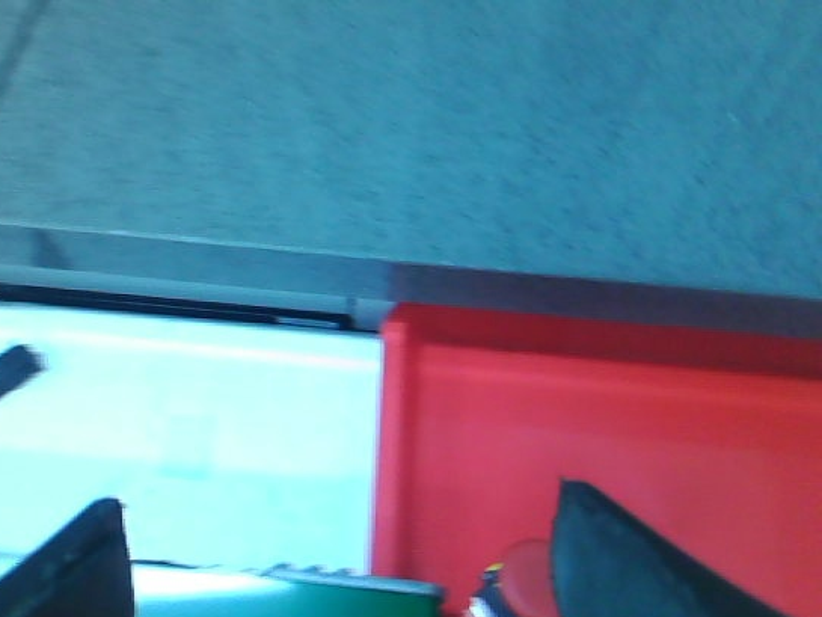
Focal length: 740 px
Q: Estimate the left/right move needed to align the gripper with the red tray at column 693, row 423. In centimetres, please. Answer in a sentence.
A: Lining my fingers up with the red tray at column 693, row 423 takes a sideways move of 20.7cm right.
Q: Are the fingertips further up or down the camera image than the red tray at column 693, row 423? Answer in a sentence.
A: In the camera image, the fingertips appear further down.
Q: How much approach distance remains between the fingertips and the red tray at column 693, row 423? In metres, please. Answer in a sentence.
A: For the fingertips to be even with the red tray at column 693, row 423, the arm must advance 0.302m.
